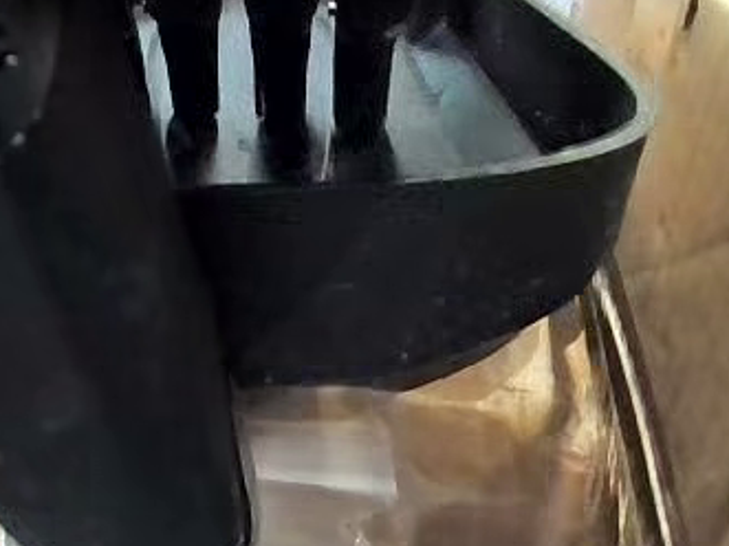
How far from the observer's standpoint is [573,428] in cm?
12.0

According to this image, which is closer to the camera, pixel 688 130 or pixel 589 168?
pixel 589 168

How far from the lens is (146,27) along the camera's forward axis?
0.274 feet

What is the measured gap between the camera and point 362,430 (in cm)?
11.7

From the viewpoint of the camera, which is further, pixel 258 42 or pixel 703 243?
pixel 703 243

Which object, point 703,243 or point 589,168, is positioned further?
point 703,243

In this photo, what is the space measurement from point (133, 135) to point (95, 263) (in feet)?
0.047

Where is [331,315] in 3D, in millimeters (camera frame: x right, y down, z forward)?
(-5, 6, 91)

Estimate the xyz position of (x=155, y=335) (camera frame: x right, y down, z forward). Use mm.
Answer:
(-24, 7, 76)

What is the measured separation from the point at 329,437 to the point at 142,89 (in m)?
0.071

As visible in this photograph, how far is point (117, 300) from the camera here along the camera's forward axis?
70 mm

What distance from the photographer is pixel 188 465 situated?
87mm

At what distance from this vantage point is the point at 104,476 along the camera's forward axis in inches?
3.19

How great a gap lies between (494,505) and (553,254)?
0.054 metres

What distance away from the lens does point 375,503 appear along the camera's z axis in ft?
0.417

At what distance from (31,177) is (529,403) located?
88mm

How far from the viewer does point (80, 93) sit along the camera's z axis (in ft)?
0.194

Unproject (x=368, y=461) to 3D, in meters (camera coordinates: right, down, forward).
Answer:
(0.000, 0.032, 0.121)

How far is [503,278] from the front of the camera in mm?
92

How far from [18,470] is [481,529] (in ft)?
0.273

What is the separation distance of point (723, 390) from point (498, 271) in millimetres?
42
